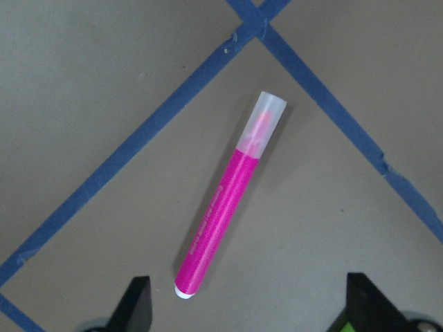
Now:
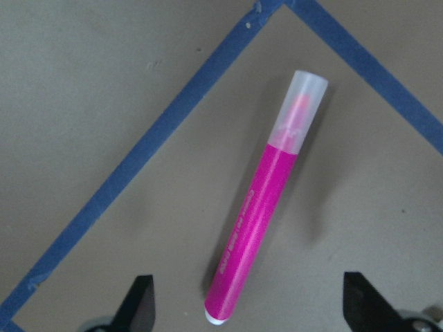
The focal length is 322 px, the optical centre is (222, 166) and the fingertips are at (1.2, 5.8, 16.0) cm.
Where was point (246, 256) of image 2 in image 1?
[213, 240]
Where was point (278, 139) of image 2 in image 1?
[244, 145]
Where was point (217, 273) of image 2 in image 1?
[187, 254]
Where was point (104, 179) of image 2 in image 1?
[95, 169]
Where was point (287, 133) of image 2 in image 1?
[252, 141]
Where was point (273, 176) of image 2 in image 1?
[239, 175]
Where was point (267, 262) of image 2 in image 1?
[230, 247]
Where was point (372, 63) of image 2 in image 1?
[323, 90]
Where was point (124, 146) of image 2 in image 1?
[114, 142]
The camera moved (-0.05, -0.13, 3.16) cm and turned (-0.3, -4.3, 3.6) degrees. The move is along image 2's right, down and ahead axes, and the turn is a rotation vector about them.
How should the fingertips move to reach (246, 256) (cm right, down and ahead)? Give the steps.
Match in image 1: (213, 240)
Lens distortion: small
With the camera's turn undone = (213, 240) rotated by (0.3, 4.3, -3.6) degrees = (242, 238)
Disparity in y = 238 - 256 = -18 px
Pixels from centre = 238 - 166 = 72 px
Depth = (focal length × move down - pixels from centre × move ahead) / disparity = (322 × (-0.13) - 72 × 3.16) / (-18) = (-41.86 - 227.52) / (-18) = -269.38 / (-18) = 15.0 cm
Right of the camera = (x - centre x) × depth / focal length = (246 - 222) × 15.0 / 322 = 1.1 cm
Down from the camera = (y - centre y) × depth / focal length = (256 - 166) × 15.0 / 322 = 4.2 cm
From the fingertips = (right, down, depth) - fingertips = (1.1, 4.2, 15.0) - (1.2, 5.8, 16.0) = (-0.1, -1.6, -1.0) cm
Would closing now pinch that exact spot? maybe
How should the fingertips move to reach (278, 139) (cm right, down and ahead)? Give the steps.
Match in image 1: (244, 145)
Lens distortion: small
With the camera's turn undone = (244, 145) rotated by (0.3, 4.3, -3.6) degrees = (267, 141)
Disparity in x = 267 - 278 = -11 px
Pixels from centre = 267 - 222 = 45 px
Depth = (focal length × move right - pixels from centre × move ahead) / disparity = (322 × (-0.05) - 45 × 3.16) / (-11) = (-16.1 - 142.2) / (-11) = -158.3 / (-11) = 14.4 cm
Right of the camera = (x - centre x) × depth / focal length = (278 - 222) × 14.4 / 322 = 2.5 cm
Down from the camera = (y - centre y) × depth / focal length = (139 - 166) × 14.4 / 322 = -1.2 cm
From the fingertips = (right, down, depth) - fingertips = (2.5, -1.2, 14.4) - (1.2, 5.8, 16.0) = (1.3, -7.0, -1.6) cm
Would closing now pinch that exact spot? no
